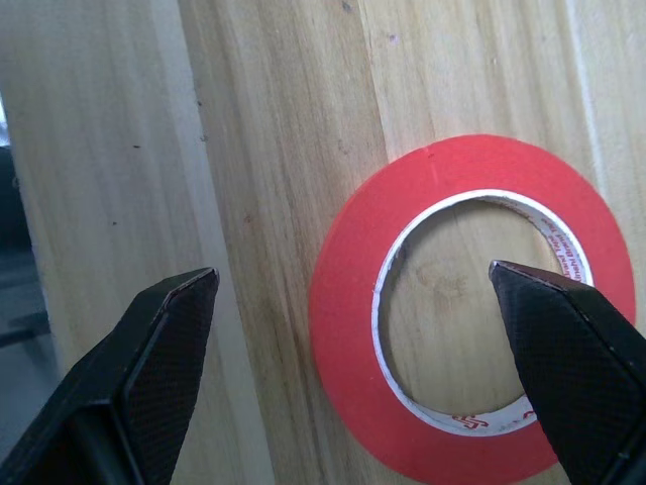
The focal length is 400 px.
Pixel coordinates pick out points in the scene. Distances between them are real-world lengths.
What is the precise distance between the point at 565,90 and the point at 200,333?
0.14 metres

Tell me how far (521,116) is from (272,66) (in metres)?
0.09

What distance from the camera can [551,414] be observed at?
0.08m

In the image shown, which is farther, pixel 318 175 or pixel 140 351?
pixel 318 175

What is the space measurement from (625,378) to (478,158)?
0.08 m

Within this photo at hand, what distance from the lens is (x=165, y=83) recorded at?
0.12m

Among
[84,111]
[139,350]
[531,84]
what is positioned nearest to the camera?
[139,350]

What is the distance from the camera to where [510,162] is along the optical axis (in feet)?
0.41

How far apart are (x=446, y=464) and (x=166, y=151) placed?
13.0cm

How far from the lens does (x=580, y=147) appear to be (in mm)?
140

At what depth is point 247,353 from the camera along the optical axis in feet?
0.40

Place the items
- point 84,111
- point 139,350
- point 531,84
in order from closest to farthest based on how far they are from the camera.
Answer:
1. point 139,350
2. point 84,111
3. point 531,84

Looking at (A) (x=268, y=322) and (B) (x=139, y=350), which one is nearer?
(B) (x=139, y=350)

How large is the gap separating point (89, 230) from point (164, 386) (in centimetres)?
6.8

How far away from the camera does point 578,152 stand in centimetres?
14.0

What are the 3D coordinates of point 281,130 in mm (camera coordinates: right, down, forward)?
(-12, -34, 123)

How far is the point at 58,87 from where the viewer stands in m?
0.11

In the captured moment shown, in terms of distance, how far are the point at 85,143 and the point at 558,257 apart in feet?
0.51

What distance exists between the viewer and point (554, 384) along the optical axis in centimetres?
7.5

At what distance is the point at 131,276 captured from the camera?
0.385 feet

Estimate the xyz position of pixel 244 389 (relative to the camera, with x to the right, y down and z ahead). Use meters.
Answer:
(-0.023, 0.046, 0.123)

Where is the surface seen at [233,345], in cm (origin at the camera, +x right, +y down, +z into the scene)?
(-2.7, 3.2, 12.1)

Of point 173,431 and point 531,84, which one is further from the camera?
point 531,84
